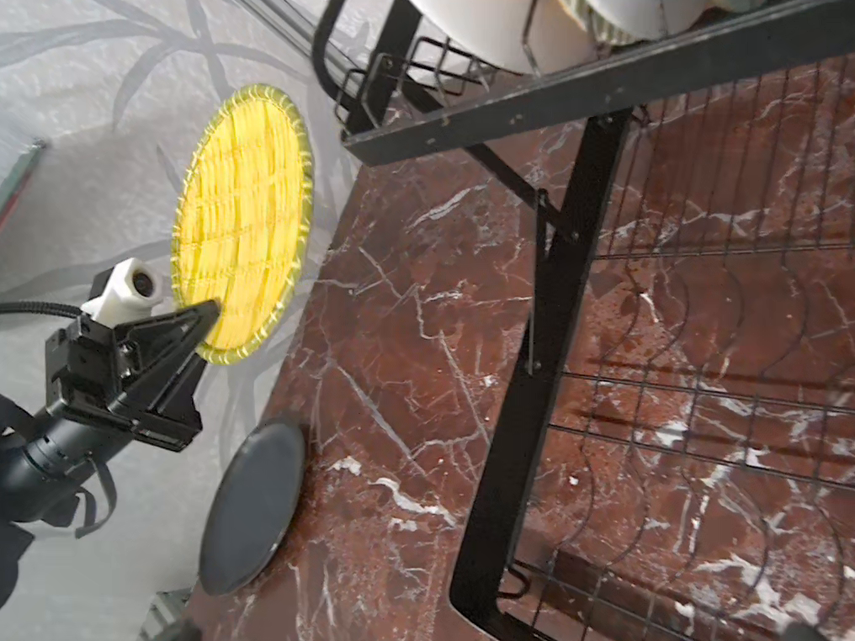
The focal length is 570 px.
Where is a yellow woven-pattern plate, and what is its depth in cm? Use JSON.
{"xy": [242, 225], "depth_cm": 40.1}
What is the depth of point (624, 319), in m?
0.435
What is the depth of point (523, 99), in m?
0.195
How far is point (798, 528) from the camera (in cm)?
31.2
